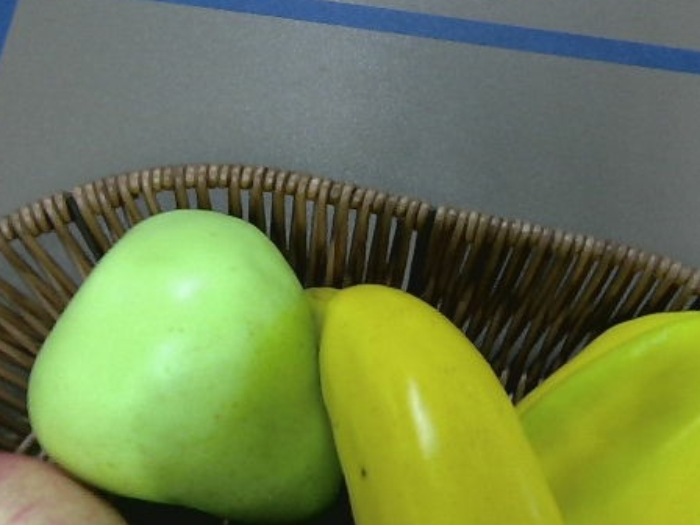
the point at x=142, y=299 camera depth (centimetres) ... 16.4
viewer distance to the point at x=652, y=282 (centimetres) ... 20.2
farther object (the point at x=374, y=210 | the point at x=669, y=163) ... point at x=669, y=163
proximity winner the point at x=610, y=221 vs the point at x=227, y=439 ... point at x=227, y=439
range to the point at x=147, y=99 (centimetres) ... 26.2
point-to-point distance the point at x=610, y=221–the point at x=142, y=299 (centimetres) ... 16.4
